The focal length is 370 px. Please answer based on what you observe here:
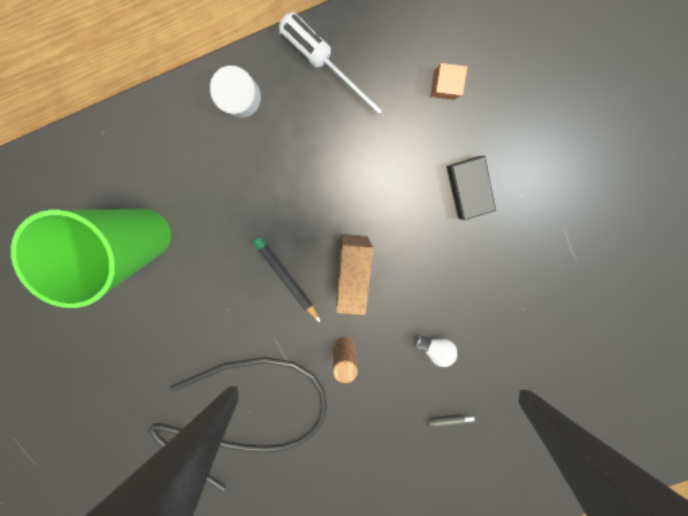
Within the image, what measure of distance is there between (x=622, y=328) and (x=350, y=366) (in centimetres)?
29.8

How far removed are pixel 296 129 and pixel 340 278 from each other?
0.477ft

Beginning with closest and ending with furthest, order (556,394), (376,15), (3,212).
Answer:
(376,15) → (3,212) → (556,394)

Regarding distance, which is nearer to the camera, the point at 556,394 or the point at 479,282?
the point at 479,282

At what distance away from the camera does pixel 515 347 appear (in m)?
0.40

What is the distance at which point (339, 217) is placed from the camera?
0.36 metres

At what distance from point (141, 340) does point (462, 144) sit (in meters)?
0.38

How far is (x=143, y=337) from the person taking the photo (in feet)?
1.27

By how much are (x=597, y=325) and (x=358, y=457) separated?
0.982ft

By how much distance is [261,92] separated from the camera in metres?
0.34

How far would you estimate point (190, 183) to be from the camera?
353 mm

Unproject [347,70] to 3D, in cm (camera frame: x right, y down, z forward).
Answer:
(0.3, -16.8, 33.4)

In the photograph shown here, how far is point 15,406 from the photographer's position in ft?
1.32

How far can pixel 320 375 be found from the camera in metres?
0.40

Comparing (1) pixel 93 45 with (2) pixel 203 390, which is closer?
(2) pixel 203 390

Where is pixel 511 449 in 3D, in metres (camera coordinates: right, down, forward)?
(0.193, 0.221, 0.428)

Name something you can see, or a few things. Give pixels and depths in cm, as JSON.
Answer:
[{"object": "pencil", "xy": [285, 276], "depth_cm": 36.5}, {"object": "cup", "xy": [79, 255], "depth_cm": 30.5}, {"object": "block", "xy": [470, 187], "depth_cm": 34.1}, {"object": "screwdriver", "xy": [313, 49], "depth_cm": 31.0}, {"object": "box", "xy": [354, 274], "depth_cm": 31.6}, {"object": "bulb", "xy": [437, 350], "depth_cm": 37.2}]

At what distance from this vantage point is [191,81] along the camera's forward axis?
0.33 m
